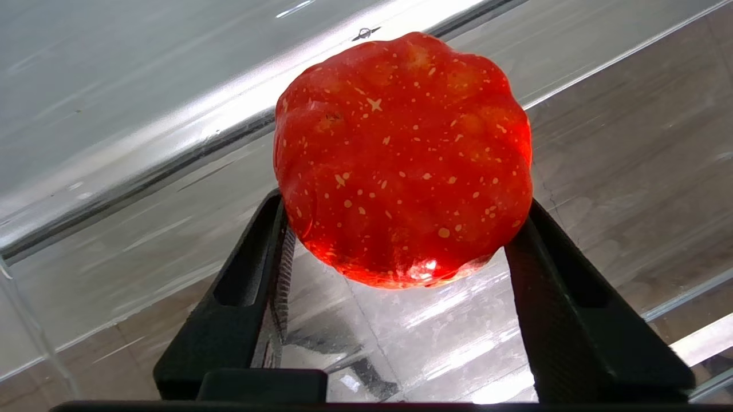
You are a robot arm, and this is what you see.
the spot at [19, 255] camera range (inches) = 9
